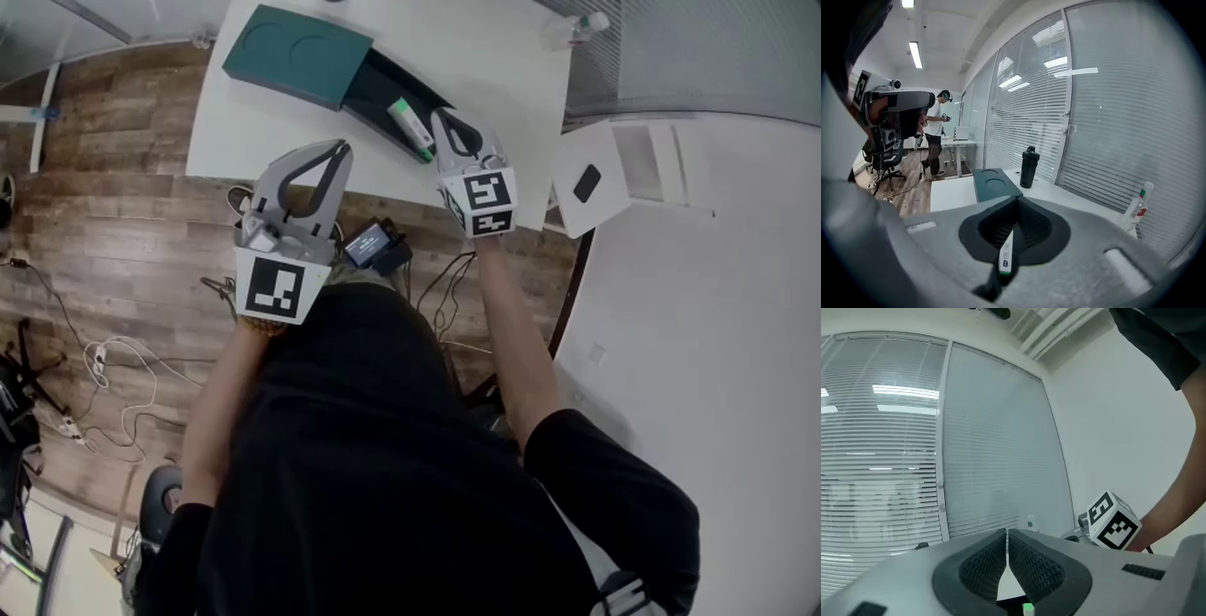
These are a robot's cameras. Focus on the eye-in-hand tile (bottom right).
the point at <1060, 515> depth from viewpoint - 102.4 centimetres
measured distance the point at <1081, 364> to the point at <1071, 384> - 26.1 centimetres
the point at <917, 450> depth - 54.0 centimetres
